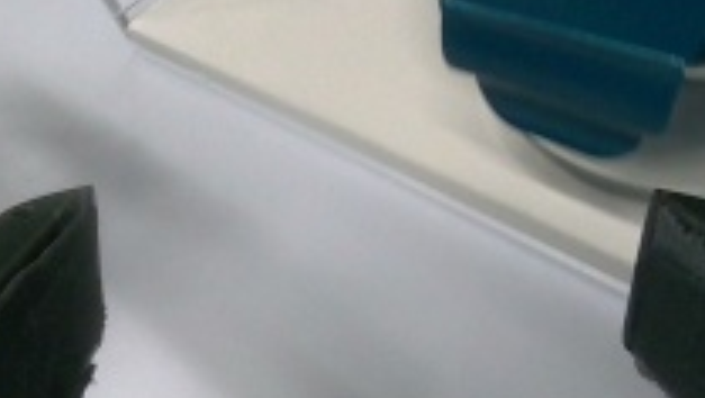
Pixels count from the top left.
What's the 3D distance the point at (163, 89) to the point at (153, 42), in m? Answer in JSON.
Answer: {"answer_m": 0.022}
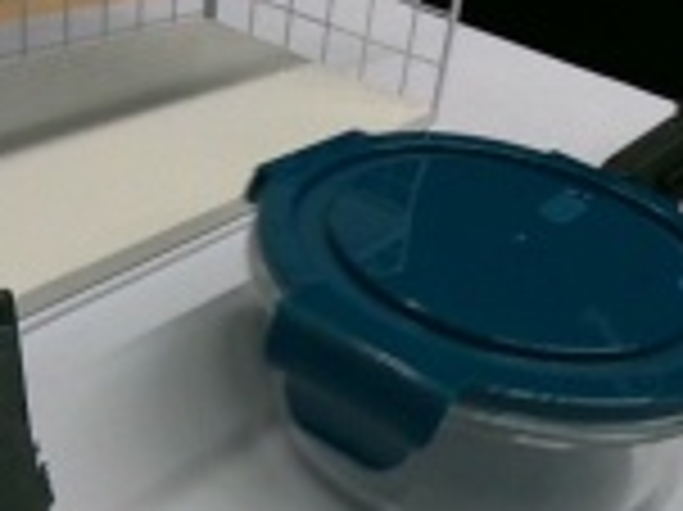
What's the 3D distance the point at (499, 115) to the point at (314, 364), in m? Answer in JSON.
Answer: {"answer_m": 0.361}
